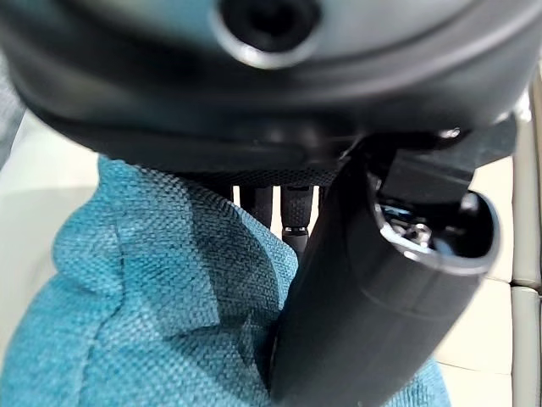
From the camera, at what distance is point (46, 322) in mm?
66

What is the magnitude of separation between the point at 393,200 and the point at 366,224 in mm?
13

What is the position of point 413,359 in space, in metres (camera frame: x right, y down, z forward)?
(0.033, 0.036, 0.064)

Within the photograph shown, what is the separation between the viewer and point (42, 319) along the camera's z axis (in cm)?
6.6

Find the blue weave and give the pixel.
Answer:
(161, 305)

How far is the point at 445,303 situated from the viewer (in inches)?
2.19

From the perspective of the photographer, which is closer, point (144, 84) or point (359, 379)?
point (144, 84)

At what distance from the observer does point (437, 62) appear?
4.7 cm

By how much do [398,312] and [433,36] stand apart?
2.12 inches

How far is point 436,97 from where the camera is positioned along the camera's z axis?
0.051 meters

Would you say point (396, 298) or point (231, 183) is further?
point (231, 183)

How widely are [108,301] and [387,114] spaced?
7.9 cm

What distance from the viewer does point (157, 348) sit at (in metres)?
0.062

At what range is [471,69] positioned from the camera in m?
0.048

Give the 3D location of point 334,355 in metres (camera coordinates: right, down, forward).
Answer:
(0.013, 0.036, 0.066)

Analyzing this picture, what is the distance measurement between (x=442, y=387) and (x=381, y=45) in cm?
11.7

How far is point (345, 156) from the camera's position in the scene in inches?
2.64
